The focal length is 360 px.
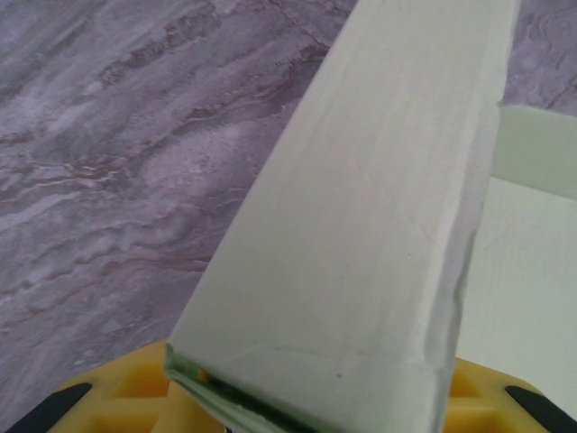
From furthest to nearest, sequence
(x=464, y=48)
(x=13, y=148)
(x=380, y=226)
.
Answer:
(x=13, y=148), (x=464, y=48), (x=380, y=226)

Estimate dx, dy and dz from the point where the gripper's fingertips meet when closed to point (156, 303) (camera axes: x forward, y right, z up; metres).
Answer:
(0.095, -0.074, -0.011)

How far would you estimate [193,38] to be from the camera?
0.968ft

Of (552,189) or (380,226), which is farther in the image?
(552,189)

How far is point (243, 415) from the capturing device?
0.173 ft

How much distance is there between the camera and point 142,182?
0.750ft

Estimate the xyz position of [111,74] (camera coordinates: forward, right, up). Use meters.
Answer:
(0.287, -0.149, 0.117)

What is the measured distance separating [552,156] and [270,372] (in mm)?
192

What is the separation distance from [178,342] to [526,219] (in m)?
0.188

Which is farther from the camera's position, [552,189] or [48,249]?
[48,249]

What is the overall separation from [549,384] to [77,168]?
0.293m

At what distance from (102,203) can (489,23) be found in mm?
224

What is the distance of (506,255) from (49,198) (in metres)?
0.276

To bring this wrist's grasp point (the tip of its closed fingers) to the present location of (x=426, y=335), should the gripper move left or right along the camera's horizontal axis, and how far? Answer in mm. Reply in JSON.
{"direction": "right", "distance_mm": 17}

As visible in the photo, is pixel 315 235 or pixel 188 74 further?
pixel 188 74

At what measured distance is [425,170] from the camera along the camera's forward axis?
61 mm

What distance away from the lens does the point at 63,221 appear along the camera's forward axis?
0.730ft

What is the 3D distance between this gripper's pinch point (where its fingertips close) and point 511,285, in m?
0.126

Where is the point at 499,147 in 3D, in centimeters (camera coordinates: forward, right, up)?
(18.2, 10.7, 3.6)

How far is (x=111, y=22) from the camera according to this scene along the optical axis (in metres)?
0.324

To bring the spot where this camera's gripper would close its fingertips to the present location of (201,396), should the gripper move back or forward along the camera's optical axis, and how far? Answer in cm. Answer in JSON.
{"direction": "back", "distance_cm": 3.7}

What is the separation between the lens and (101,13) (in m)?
0.334

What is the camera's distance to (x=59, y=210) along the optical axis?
0.746 feet

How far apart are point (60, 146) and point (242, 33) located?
165 mm

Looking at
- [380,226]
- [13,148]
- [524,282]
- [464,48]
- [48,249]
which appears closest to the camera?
[380,226]

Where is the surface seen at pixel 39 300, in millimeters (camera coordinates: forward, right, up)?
(198, -144, -47)

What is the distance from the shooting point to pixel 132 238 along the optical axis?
21.0 centimetres
